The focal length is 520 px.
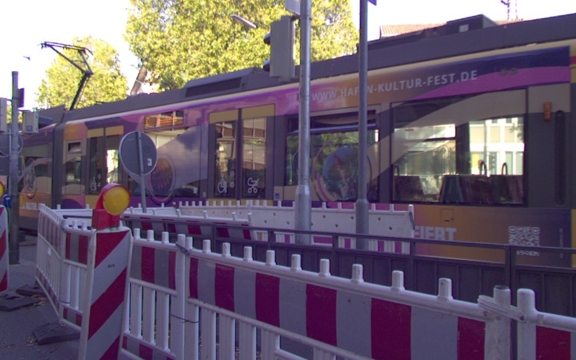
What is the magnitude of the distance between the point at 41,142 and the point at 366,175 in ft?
36.4

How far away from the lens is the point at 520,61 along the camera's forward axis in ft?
18.6

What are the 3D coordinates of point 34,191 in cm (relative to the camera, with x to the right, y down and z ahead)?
(-667, 30, 1332)

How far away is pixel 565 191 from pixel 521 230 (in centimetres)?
58

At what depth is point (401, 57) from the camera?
666 cm

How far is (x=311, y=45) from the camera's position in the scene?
488 centimetres

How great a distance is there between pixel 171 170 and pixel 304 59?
5289mm

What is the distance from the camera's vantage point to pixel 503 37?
5.94m

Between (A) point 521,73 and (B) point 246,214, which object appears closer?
(A) point 521,73

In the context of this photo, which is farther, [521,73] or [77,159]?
[77,159]

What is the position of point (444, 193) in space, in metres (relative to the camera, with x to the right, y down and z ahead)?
(2.00, 0.17, 6.70)

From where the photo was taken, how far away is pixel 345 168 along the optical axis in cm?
700

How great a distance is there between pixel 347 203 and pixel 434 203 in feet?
4.09

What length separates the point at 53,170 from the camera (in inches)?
497

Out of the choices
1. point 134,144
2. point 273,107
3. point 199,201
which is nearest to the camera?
point 134,144

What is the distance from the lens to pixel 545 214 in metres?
5.51

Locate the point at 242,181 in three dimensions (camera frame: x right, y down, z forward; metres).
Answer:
(-0.75, 0.02, 8.29)

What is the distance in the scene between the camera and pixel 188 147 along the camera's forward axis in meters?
9.13

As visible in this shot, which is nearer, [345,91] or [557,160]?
[557,160]

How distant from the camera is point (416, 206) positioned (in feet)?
20.8

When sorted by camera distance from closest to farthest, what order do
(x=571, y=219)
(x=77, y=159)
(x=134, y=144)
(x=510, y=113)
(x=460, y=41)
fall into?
(x=571, y=219) < (x=510, y=113) < (x=460, y=41) < (x=134, y=144) < (x=77, y=159)

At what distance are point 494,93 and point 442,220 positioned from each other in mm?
1509

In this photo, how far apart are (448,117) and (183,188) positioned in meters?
5.00
